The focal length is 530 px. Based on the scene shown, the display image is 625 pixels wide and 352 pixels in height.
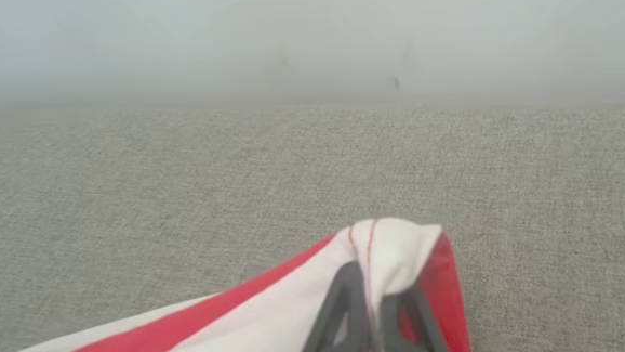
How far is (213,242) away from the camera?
0.798 ft

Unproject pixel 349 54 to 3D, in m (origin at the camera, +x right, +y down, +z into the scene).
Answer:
(0.031, -0.092, 0.428)

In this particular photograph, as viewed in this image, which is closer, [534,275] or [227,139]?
[534,275]

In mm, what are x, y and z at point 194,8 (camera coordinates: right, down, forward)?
(-87, -126, 450)

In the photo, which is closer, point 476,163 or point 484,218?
point 484,218

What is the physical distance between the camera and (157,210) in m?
0.27

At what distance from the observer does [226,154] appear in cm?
29.5

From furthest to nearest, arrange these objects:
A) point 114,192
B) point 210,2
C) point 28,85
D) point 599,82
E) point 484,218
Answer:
point 28,85, point 210,2, point 599,82, point 114,192, point 484,218

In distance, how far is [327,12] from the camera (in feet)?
1.35

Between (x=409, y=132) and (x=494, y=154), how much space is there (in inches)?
1.81

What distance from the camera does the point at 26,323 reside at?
0.793ft

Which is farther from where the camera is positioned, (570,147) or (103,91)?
(103,91)

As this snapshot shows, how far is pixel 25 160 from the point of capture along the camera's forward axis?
0.35 meters

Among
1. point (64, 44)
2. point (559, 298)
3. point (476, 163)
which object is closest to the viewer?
point (559, 298)

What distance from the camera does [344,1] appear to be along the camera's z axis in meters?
0.40

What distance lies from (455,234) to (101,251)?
167 millimetres

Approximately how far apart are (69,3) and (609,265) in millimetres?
472

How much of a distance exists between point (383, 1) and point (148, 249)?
0.24m

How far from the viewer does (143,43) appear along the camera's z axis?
1.628 feet

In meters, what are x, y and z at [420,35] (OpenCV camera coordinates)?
(0.079, -0.101, 0.394)

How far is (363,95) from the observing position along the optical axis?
0.45 meters

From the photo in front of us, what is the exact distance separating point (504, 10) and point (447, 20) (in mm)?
40

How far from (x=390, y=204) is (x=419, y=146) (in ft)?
0.13
